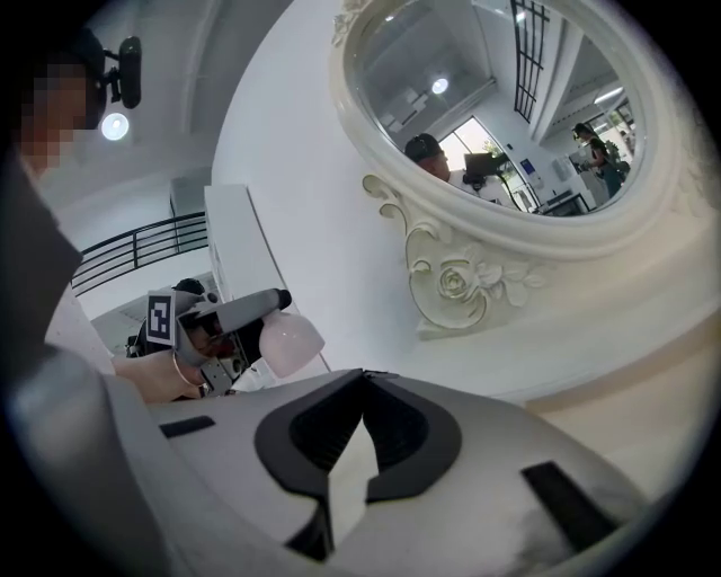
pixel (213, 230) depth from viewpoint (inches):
25.7
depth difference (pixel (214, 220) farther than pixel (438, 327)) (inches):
15.2
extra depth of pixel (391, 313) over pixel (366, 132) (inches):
7.5
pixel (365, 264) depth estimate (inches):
16.9
